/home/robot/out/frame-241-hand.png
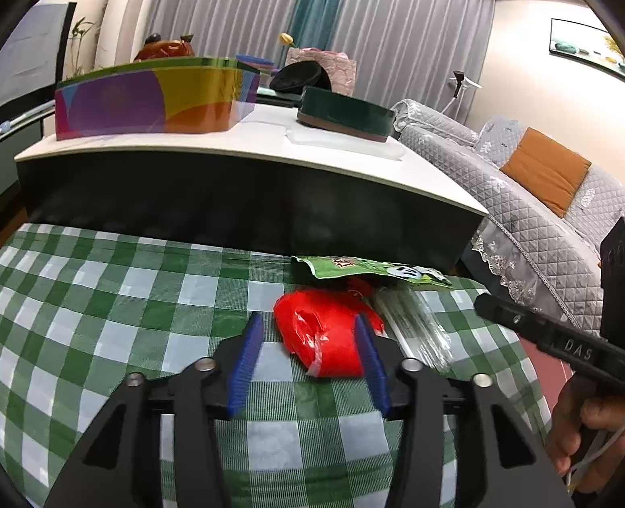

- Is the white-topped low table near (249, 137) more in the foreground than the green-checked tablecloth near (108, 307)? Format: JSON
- {"estimate": false}
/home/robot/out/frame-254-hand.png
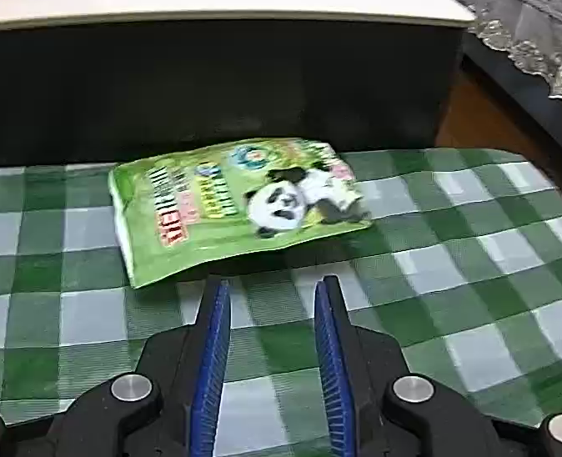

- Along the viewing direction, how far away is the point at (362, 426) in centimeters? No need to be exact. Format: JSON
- {"estimate_cm": 7}
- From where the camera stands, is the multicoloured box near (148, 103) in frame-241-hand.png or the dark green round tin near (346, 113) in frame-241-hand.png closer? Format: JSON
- {"estimate": "multicoloured box"}
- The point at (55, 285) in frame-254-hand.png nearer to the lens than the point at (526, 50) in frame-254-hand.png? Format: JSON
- {"estimate": true}
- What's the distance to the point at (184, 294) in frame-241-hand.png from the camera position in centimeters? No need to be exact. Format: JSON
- {"estimate_cm": 18}
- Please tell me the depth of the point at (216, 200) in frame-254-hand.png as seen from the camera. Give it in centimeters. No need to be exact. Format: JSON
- {"estimate_cm": 25}
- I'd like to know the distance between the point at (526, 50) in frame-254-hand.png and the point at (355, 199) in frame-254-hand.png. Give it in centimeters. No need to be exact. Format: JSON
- {"estimate_cm": 85}
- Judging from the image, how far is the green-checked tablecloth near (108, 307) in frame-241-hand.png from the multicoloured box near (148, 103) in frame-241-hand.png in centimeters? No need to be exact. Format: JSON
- {"estimate_cm": 18}
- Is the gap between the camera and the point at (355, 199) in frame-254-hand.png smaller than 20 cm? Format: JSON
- {"estimate": false}
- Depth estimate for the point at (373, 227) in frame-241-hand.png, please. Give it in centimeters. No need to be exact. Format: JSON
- {"estimate_cm": 23}
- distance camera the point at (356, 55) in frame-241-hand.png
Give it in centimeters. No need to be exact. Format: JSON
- {"estimate_cm": 147}
